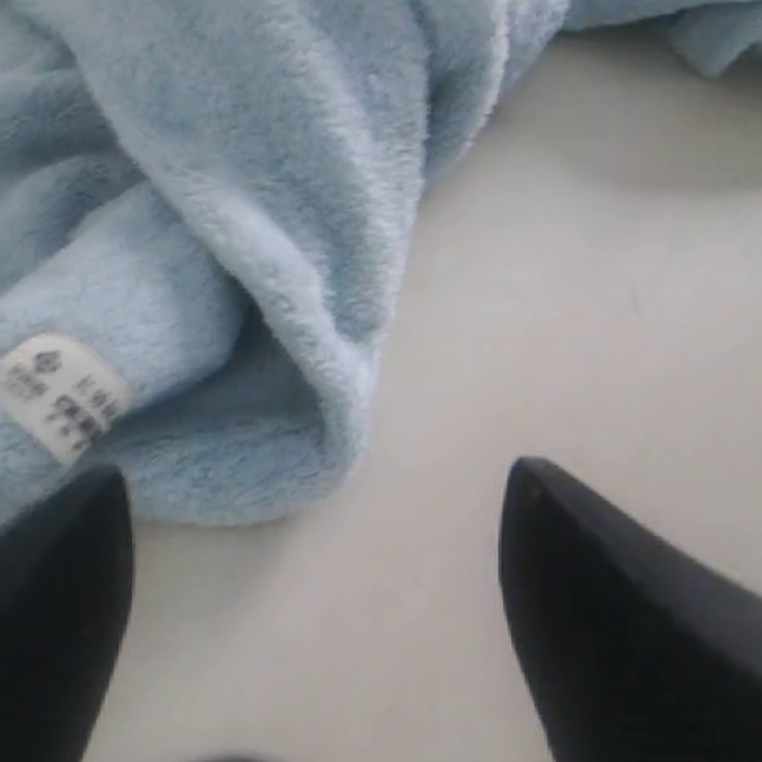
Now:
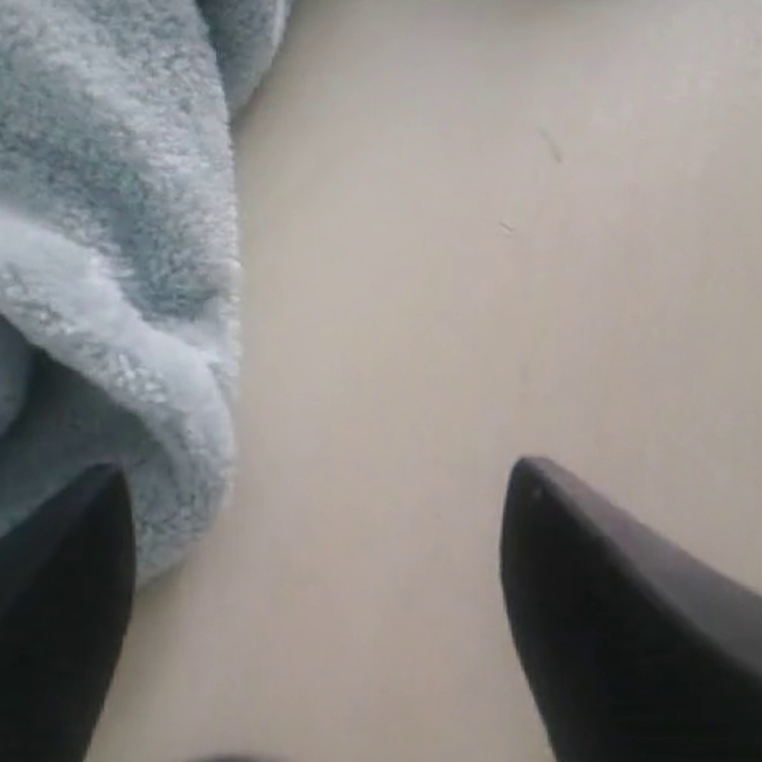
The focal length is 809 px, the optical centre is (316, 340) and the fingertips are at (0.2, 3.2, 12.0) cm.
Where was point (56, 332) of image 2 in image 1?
[290, 319]
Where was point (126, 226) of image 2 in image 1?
[339, 259]
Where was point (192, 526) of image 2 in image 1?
[324, 486]
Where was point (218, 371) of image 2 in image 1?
[368, 383]
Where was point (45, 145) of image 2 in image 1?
[303, 186]
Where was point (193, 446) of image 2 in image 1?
[349, 428]
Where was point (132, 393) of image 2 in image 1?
[326, 378]
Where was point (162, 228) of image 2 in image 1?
[362, 269]
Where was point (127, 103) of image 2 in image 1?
[370, 175]
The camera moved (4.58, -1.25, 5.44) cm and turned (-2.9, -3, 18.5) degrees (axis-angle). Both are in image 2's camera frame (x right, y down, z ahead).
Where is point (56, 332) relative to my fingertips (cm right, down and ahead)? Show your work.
Same point in image 1: (290, 319)
Lens distortion: small
Without the rotation = (290, 319) rotated by (2.9, 3, -18.5) degrees = (320, 281)
Parallax in x = 320 − 56 = 264 px
Pixels from centre = 320 − 316 = 4 px
Depth = (focal length × move right − pixels from centre × move ahead) / parallax = (809 × 4.58 − 4 × 5.44) / 264 = (3705.22 − 21.76) / 264 = 3683.46 / 264 = 14.0 cm
Right of the camera = (x − centre x) × depth / focal length = (56 − 316) × 14.0 / 809 = -4.5 cm
Down from the camera = (y − centre y) × depth / focal length = (332 − 340) × 14.0 / 809 = -0.1 cm
Offset = (right, down, depth) − fingertips = (-4.5, -0.1, 14.0) − (0.2, 3.2, 12.0) = (-4.7, -3.3, 2.0) cm
Between the fingers? no
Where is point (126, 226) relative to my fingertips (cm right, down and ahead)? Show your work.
Same point in image 1: (339, 259)
Lens distortion: small
Without the rotation = (339, 259) rotated by (2.9, 3, -18.5) degrees = (347, 208)
Parallax in x = 347 − 126 = 221 px
Pixels from centre = 347 − 316 = 31 px
Depth = (focal length × move right − pixels from centre × move ahead) / parallax = (809 × 4.58 − 31 × 5.44) / 221 = (3705.22 − 168.64) / 221 = 3536.58 / 221 = 16.0 cm
Right of the camera = (x − centre x) × depth / focal length = (126 − 316) × 16.0 / 809 = -3.8 cm
Down from the camera = (y − centre y) × depth / focal length = (226 − 340) × 16.0 / 809 = -2.3 cm
Offset = (right, down, depth) − fingertips = (-3.8, -2.3, 16.0) − (0.2, 3.2, 12.0) = (-4.0, -5.5, 4.0) cm
Between the fingers? no
